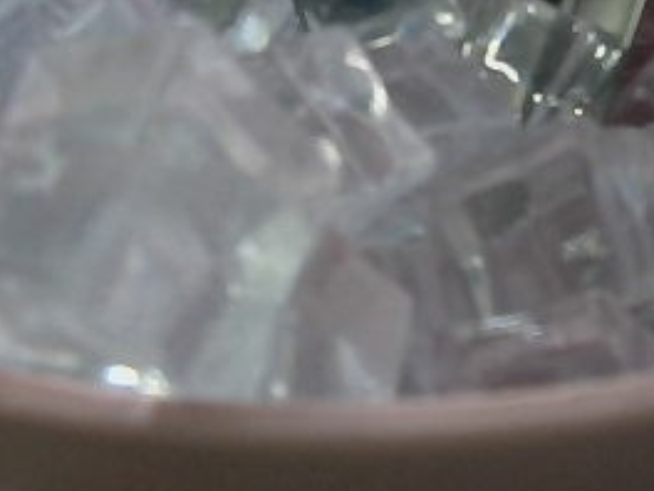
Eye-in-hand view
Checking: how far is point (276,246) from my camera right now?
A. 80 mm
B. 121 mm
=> B
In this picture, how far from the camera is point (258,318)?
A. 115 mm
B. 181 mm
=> A
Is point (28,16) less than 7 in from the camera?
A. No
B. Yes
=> B
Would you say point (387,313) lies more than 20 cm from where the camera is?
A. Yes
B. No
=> B
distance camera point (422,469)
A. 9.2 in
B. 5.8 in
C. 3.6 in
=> C
